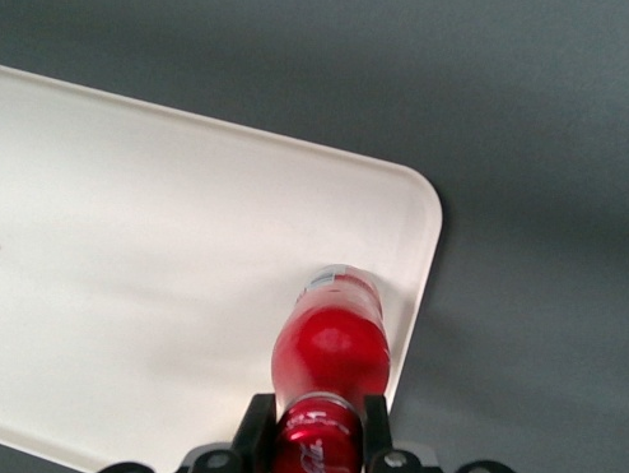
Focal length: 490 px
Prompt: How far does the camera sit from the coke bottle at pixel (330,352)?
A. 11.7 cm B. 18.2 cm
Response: B.

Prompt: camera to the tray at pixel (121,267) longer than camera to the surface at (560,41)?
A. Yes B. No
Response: A.

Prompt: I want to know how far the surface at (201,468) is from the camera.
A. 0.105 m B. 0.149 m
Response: A.

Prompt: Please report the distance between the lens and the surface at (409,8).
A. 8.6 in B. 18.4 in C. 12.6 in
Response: C.

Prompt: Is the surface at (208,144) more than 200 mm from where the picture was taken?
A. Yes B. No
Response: A.

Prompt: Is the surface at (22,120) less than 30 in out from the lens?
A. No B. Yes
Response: B.

